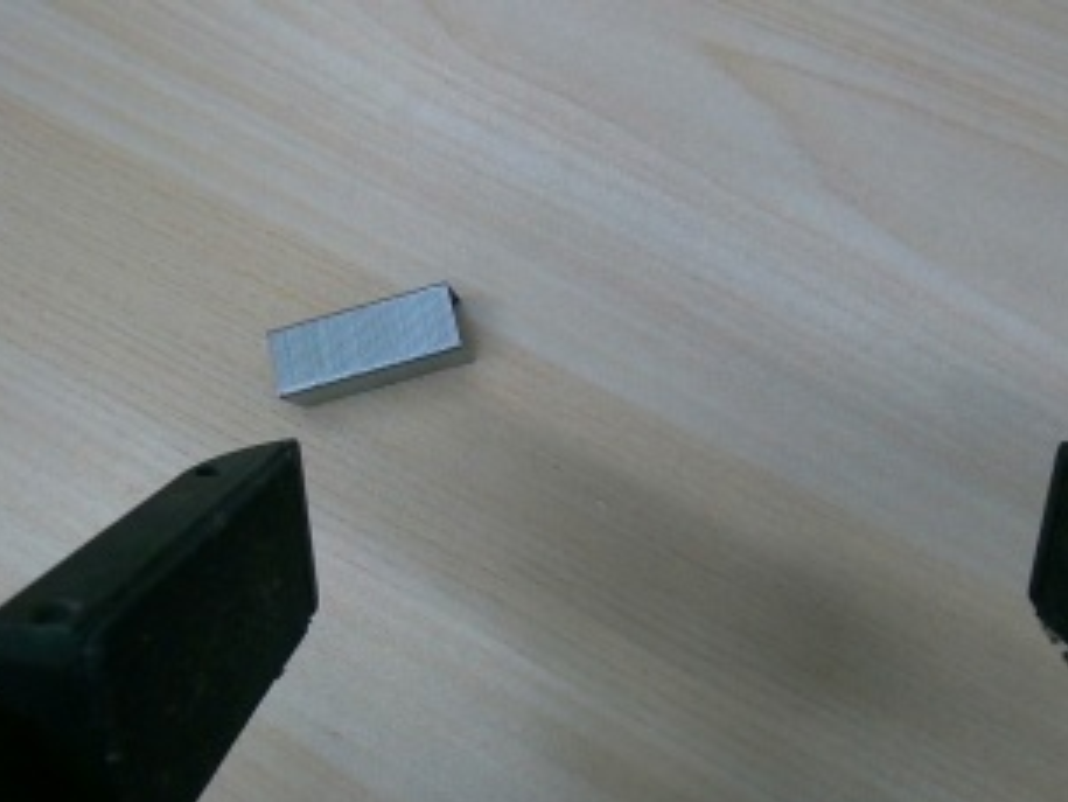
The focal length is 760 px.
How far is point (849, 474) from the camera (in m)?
0.131
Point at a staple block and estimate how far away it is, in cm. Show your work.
Position in the image: (365, 344)
Edges: (275, 372), (461, 319)
Apparent size = √((461 − 275)² + (372 − 319)²) = 193 px
Real size ≈ 3.4 cm
Depth = focal length × real size / apparent size = 760 × 3.4 / 193 = 13.4 cm
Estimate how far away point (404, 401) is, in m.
0.140
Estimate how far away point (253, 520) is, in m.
0.076
